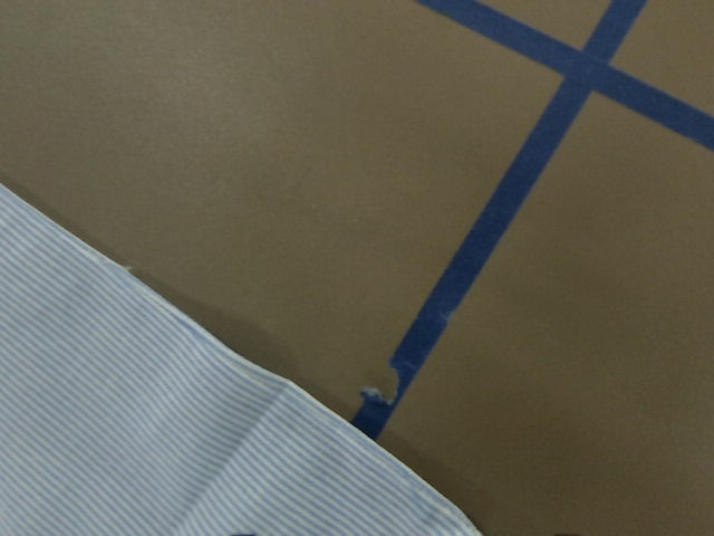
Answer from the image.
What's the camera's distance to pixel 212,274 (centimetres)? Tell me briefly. The camera sees pixel 212,274 at a depth of 18.7 centimetres.
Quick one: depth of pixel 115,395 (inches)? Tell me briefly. Relative to the camera, pixel 115,395 sits at a depth of 7.3 inches.
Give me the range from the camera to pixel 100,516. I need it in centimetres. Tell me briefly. Pixel 100,516 sits 18.1 centimetres from the camera.
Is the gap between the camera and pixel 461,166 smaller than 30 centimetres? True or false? True
